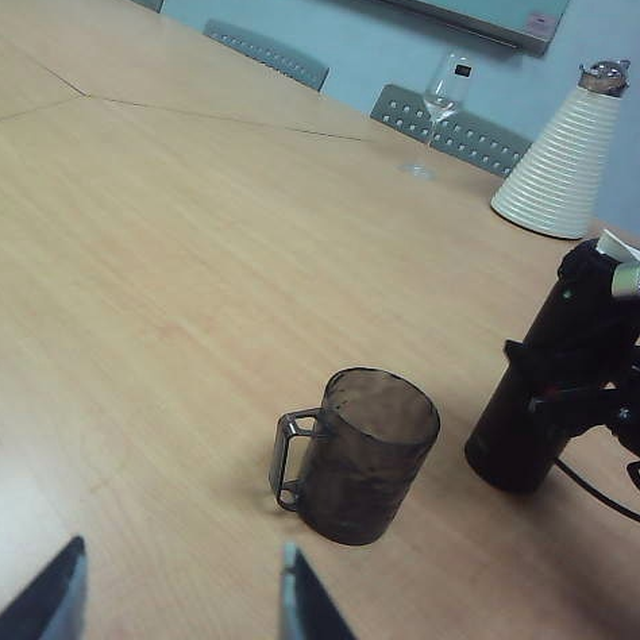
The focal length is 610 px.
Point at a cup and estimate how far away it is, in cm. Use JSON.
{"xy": [365, 455], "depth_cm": 37.3}
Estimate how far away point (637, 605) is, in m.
0.424
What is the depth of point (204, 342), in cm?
57.9
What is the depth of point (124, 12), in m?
1.845
